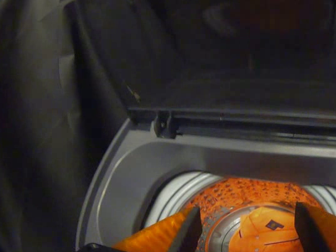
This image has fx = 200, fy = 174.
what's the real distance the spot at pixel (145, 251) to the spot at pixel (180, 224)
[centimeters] 4.1 cm
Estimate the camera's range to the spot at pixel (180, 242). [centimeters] 10.1 cm
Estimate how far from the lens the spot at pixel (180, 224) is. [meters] 0.125 m
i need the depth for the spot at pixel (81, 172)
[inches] 24.1 in
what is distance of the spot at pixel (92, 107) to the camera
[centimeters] 69.5 cm
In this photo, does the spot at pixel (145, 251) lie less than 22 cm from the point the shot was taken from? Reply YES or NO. YES
